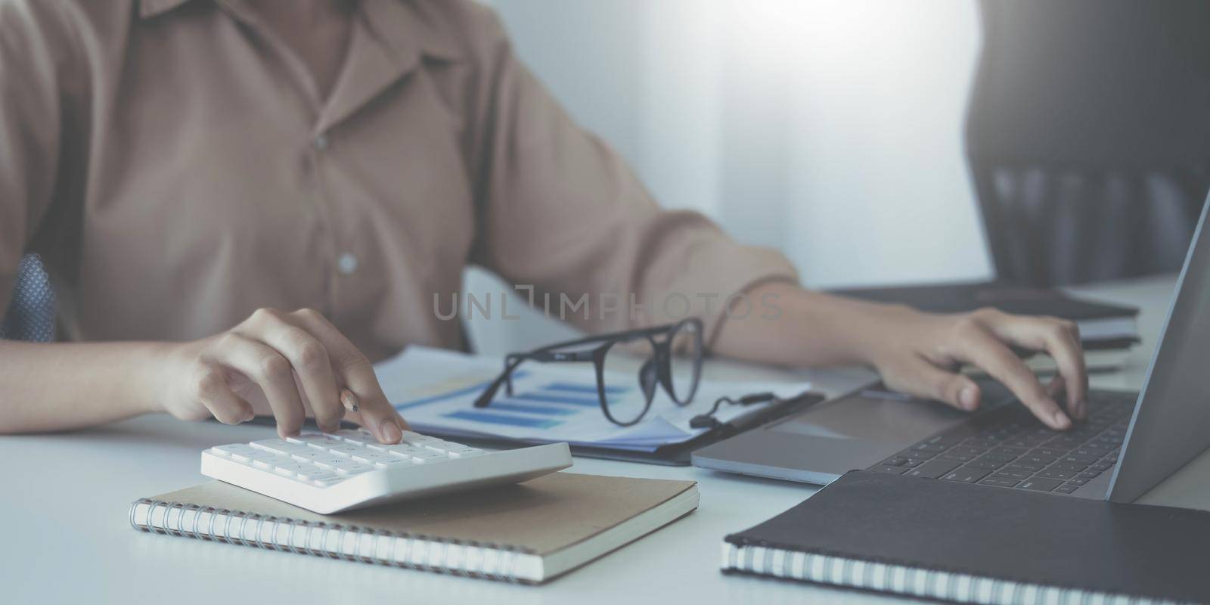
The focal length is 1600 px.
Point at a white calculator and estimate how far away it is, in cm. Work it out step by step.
Position in the image: (369, 466)
Endpoints: (203, 470), (569, 466)
Size in pixels = √((569 - 203)² + (470 - 466)²) = 366 px
Actual size ≈ 16.2 cm
Distance from the camera = focal length · actual size / size in pixels = 1600 · 16.2 / 366 = 70.8 cm
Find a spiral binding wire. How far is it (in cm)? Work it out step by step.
Position in the image: (379, 538)
Endpoints: (132, 513), (528, 582)
Size in pixels = √((528 - 132)² + (582 - 513)²) = 402 px
Actual size ≈ 16.4 cm
Distance from the camera = focal length · actual size / size in pixels = 1600 · 16.4 / 402 = 65.3 cm
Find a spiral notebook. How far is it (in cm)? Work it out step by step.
Position in the image: (439, 526)
Endpoints: (134, 526), (696, 507)
Size in pixels = √((696 - 134)² + (526 - 507)²) = 562 px
Actual size ≈ 23.8 cm
Distance from the camera = focal length · actual size / size in pixels = 1600 · 23.8 / 562 = 67.8 cm
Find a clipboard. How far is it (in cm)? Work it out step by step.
Position in the image: (657, 454)
Endpoints: (255, 420), (822, 396)
Size in pixels = √((822 - 255)² + (420 - 396)²) = 568 px
Actual size ≈ 31.3 cm
Distance from the camera = focal length · actual size / size in pixels = 1600 · 31.3 / 568 = 88.2 cm
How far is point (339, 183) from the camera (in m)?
1.241
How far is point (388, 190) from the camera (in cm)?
128.6
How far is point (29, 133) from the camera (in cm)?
107.5
